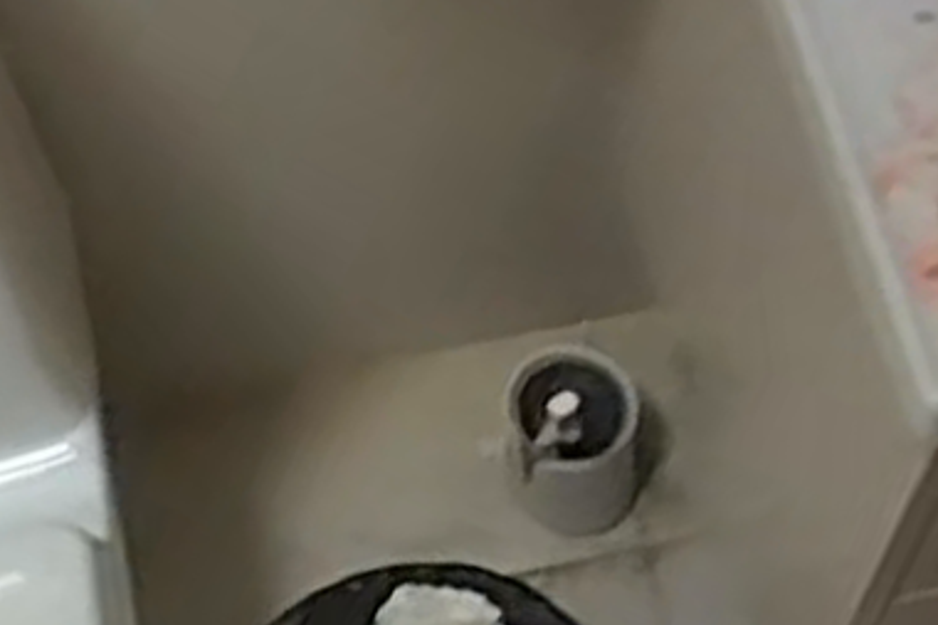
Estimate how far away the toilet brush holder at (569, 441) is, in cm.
142.0
